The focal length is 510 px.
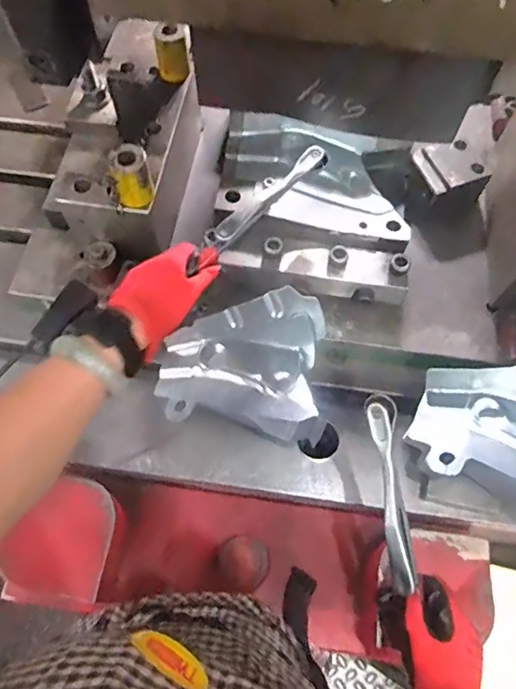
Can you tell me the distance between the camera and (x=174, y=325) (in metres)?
0.482

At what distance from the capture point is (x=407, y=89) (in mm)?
429

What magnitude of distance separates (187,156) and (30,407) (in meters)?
0.463

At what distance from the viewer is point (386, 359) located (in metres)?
0.636

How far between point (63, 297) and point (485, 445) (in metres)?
0.447

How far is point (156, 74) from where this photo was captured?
659 mm

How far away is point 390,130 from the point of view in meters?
0.460

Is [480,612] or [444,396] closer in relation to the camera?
[480,612]

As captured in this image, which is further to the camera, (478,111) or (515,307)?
(478,111)

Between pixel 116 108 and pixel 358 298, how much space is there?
0.428m

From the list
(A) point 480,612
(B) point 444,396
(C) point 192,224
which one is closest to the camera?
(A) point 480,612

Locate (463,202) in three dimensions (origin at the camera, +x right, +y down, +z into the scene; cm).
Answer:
(28.2, -19.5, 70.0)

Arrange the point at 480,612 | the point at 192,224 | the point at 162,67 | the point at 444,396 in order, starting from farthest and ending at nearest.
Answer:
the point at 192,224
the point at 162,67
the point at 444,396
the point at 480,612

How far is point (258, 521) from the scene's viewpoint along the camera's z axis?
2.077 feet

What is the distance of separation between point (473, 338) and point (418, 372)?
0.086 m

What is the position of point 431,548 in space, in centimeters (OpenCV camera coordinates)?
(18.8, 22.1, 55.4)

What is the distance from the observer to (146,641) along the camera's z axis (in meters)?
0.282

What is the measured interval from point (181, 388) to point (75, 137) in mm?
423

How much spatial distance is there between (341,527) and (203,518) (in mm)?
170

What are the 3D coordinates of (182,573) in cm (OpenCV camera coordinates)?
(-9.0, 27.4, 61.3)

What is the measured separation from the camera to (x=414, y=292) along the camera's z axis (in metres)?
0.675

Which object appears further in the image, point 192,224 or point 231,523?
point 192,224

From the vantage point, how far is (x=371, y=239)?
63.7 cm
